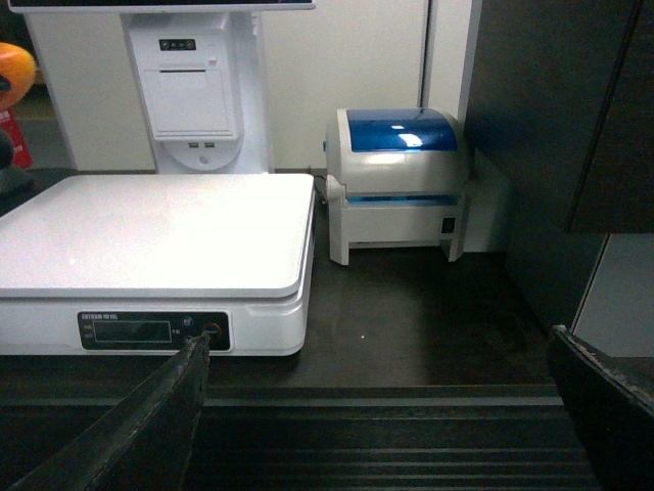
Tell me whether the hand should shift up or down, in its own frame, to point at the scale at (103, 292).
down
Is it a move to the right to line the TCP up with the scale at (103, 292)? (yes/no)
no
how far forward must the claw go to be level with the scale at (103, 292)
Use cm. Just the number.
20.0
